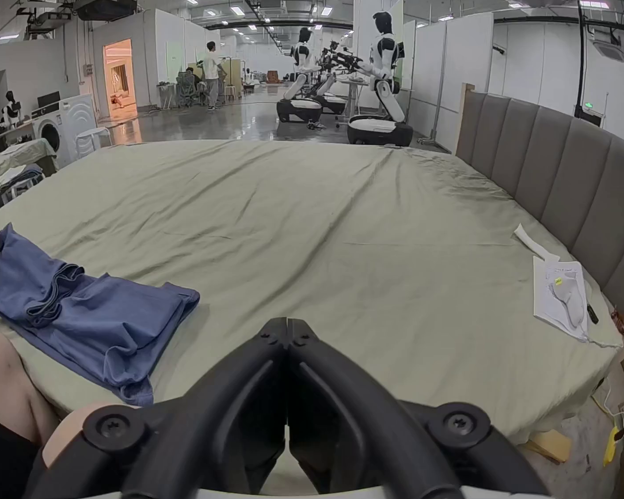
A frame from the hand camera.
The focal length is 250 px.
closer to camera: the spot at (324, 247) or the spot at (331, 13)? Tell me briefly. Looks like the spot at (324, 247).
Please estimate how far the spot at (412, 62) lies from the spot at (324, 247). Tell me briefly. 179.9 inches or so.
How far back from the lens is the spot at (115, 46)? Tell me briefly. Estimated at 164.3 inches.
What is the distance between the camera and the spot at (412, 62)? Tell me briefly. It's 130.0 inches away.
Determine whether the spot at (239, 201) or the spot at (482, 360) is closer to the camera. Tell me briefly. The spot at (482, 360) is closest.
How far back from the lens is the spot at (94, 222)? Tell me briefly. I'd say 17.8 inches.
